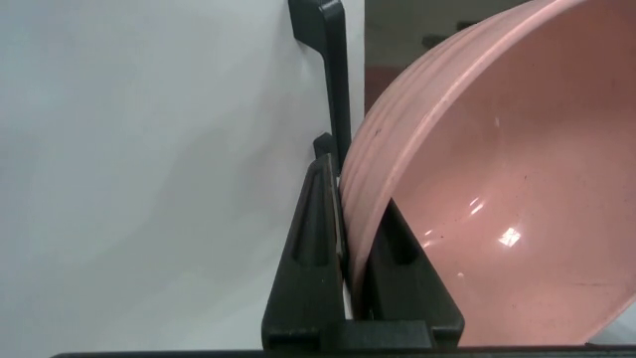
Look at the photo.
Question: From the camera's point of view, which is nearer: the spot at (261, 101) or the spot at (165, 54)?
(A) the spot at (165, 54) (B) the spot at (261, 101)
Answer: A

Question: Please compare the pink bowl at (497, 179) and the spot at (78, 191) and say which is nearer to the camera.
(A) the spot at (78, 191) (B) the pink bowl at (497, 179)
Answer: A

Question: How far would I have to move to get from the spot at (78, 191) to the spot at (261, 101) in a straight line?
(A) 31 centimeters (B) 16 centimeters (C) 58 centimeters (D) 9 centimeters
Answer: D

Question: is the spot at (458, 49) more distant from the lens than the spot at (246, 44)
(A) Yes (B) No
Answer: B

